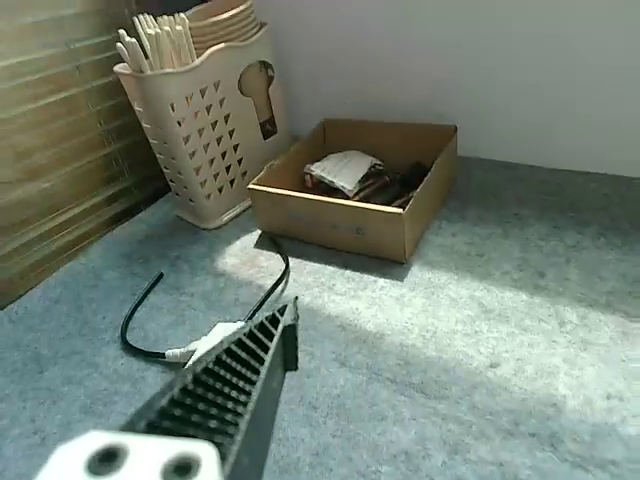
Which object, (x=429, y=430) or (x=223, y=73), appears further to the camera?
(x=223, y=73)

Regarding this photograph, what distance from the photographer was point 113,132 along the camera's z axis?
541mm

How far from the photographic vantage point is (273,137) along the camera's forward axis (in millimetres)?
481

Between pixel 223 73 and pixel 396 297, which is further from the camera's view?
pixel 223 73

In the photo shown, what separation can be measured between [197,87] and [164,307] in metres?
0.191

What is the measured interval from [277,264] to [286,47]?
0.901 ft

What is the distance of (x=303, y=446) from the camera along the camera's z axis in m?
0.255

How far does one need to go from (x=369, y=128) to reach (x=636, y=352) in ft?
1.010

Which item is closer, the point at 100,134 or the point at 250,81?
the point at 250,81

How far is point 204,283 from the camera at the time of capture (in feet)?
1.258

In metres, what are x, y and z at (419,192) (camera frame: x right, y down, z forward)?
(0.080, -0.039, 0.361)

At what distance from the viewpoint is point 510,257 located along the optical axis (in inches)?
13.73

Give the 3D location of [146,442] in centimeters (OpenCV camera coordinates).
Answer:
(-2.8, 3.3, 7.4)

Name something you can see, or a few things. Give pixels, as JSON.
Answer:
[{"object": "short black cable", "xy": [140, 300]}]

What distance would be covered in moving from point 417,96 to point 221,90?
200 mm

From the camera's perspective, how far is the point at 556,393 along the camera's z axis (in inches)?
10.07

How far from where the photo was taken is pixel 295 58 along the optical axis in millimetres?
521

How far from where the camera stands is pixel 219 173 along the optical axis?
17.32 inches
